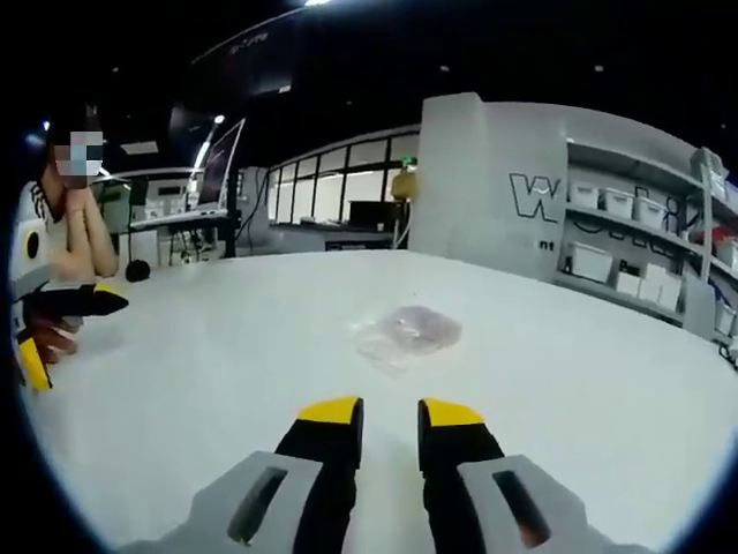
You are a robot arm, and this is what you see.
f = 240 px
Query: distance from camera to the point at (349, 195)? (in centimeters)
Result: The depth is 427.5 centimeters.
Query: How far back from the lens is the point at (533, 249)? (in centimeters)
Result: It's about 215.3 centimeters away.
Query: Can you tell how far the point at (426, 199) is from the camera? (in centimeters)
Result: Somewhere near 269.0 centimeters.
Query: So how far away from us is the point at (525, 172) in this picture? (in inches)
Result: The depth is 80.3 inches.
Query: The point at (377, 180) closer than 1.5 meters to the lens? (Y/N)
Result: N
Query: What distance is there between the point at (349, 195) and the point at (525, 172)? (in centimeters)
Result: My estimate is 311.7 centimeters.
